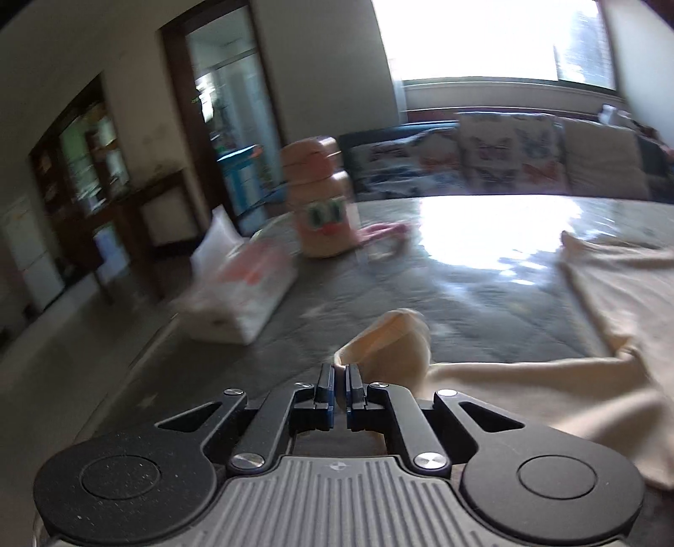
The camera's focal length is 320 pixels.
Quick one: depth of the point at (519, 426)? 7.0 cm, roughly.
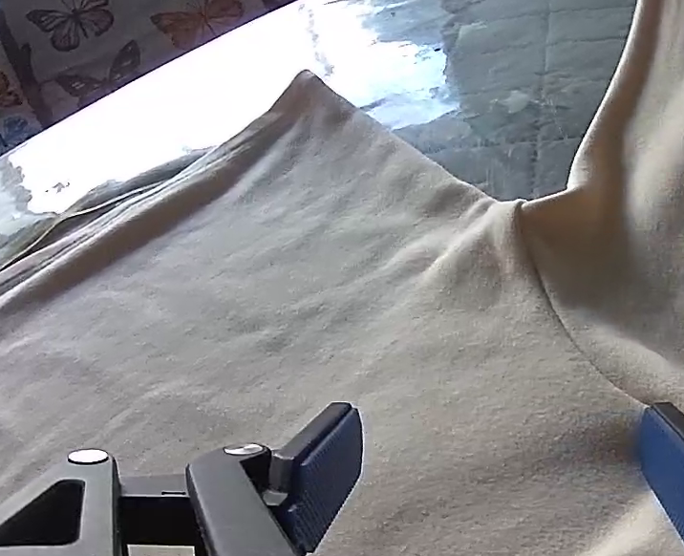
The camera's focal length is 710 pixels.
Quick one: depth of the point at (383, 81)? 38.7 cm, roughly.
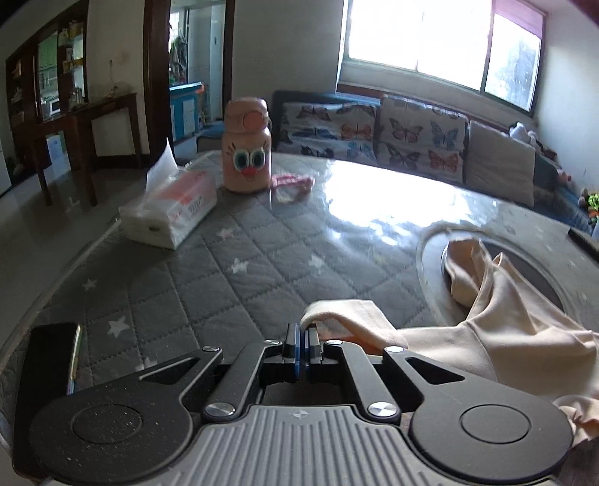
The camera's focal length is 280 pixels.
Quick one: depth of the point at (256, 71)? 165.8 cm, roughly.
